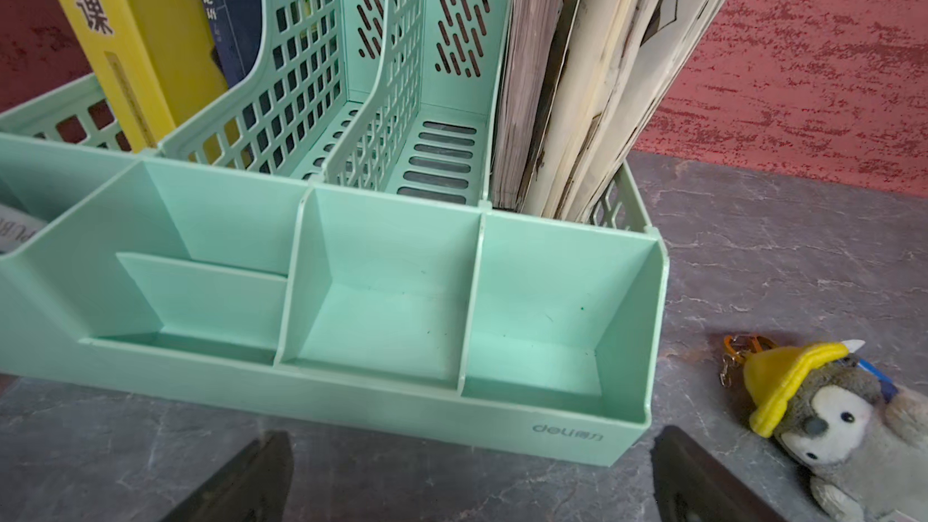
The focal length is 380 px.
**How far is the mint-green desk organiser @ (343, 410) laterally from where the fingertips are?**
Left 5.9 centimetres

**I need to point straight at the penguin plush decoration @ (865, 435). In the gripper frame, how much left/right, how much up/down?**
Right 17.5 centimetres / down 6.2 centimetres

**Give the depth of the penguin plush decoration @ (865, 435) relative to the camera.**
16.6 centimetres

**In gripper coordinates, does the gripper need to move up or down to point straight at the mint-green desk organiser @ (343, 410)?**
Down

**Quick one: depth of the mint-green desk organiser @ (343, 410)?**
17.5 centimetres

